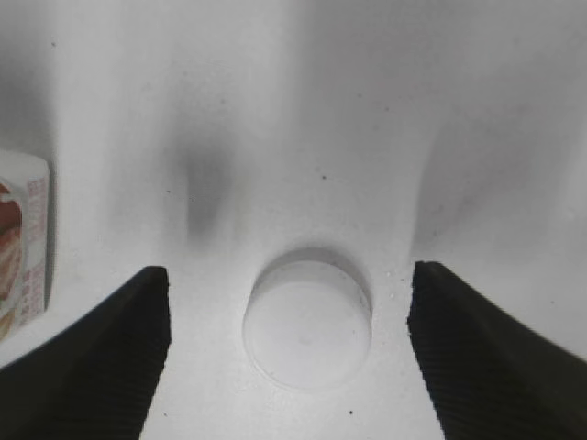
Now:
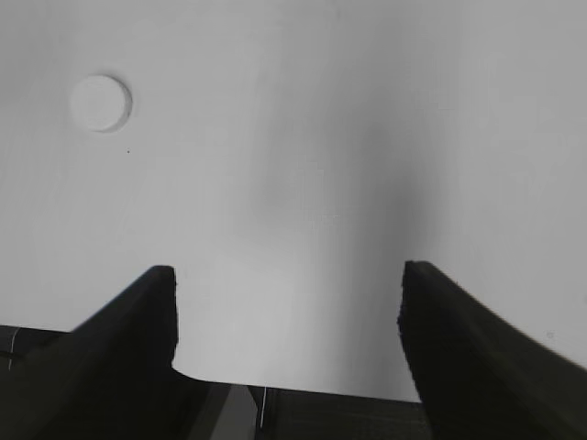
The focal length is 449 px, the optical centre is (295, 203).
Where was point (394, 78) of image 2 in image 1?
out of view
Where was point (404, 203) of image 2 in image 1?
out of view
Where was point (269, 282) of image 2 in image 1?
out of view
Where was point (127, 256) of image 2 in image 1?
out of view
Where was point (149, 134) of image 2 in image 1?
[394, 400]
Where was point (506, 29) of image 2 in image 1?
out of view
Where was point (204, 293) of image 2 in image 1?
out of view
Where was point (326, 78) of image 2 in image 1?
out of view
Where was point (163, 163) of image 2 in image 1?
out of view
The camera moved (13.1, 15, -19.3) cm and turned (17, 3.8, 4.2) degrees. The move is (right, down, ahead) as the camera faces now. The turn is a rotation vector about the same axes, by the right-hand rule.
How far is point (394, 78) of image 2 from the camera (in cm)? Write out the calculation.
Same point in image 1: out of view, so can't triangulate
Depth ≈ 31.4 cm
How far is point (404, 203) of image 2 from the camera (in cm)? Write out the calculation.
Same point in image 1: out of view, so can't triangulate
Depth ≈ 31.4 cm
